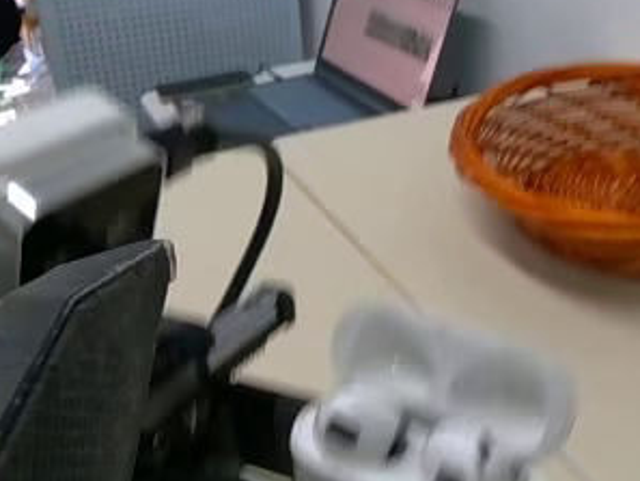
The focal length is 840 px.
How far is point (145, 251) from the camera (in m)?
0.098
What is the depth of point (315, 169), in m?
0.724
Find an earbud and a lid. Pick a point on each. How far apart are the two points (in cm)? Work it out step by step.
Earbud: at (468, 466), depth ≈ 15.7 cm
Lid: at (453, 369), depth ≈ 16.6 cm
Difference in the image plane ≈ 1.6 cm
Depth difference = 16.6 - 15.7 = 0.9 cm
Distance = √(difference in the image plane² + depth difference²) = √(1.6² + 0.9²) = 1.8 cm
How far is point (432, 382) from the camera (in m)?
0.167
